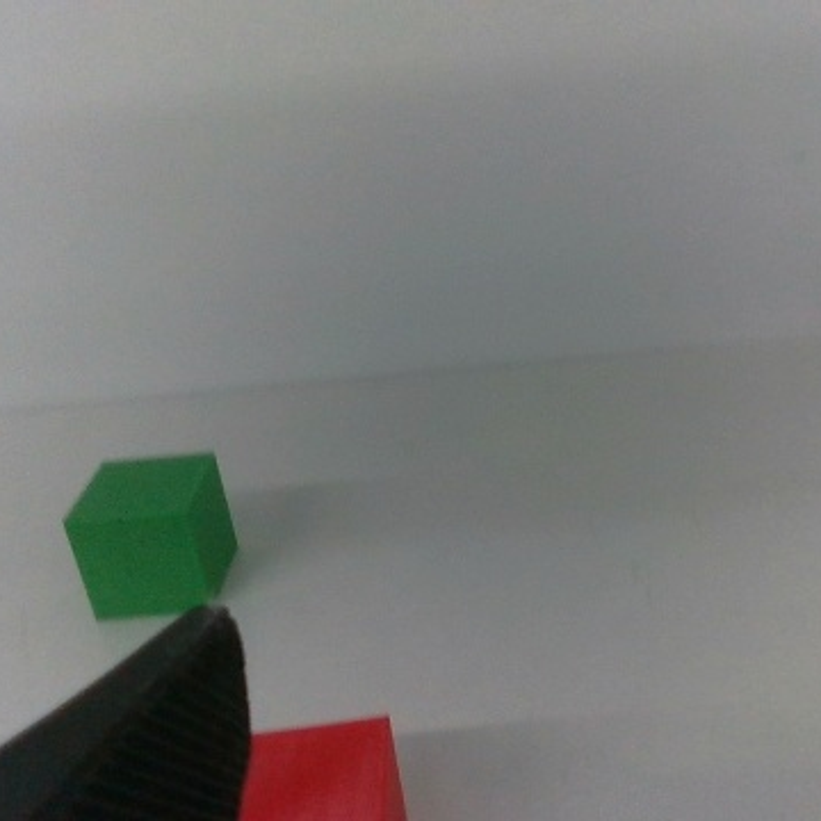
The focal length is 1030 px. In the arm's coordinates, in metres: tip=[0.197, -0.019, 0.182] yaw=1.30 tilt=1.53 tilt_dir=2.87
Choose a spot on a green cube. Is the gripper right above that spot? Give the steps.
Green cube: at (151, 537)
Going straight down, the gripper lands: below the image
Error right in the image ≈ -0.163 m
Error up in the image ≈ 0.277 m
Image right, in the arm's axes = (cos(yaw), sin(yaw)) = (cos(1.30), sin(1.30)) = (0.267, 0.964)
Image up, in the arm's axes = (-sin(yaw), cos(yaw)) = (-0.964, 0.267)
Move = error right · image right + error up · image up = -0.163 · (0.267, 0.964) + 0.277 · (-0.964, 0.267) = (-0.311, -0.083) m
New position = tip + move = (0.197, -0.019) + (-0.311, -0.083) = (-0.114, -0.102) m
Distance to move = √((-0.311)² + (-0.083)²) = 0.322 m
Lined up (within 0.02 m)? 0.322 ≥ 0.02, so no
